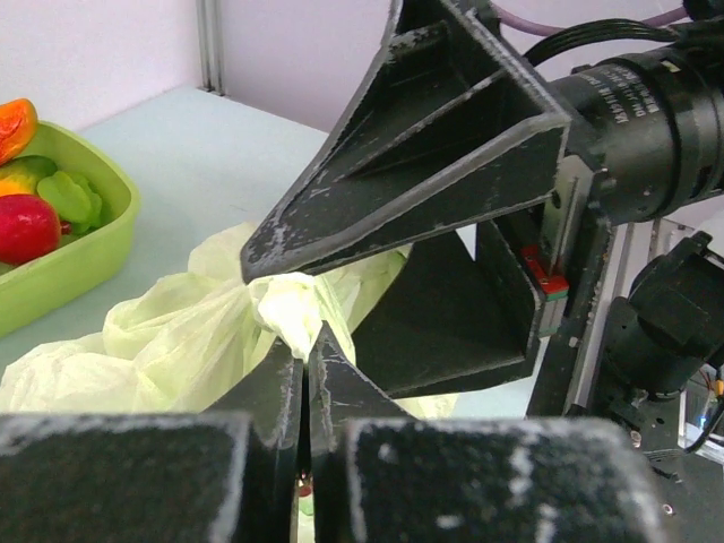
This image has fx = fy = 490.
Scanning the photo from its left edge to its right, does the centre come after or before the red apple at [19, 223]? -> After
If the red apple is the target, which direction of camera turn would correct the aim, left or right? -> Left
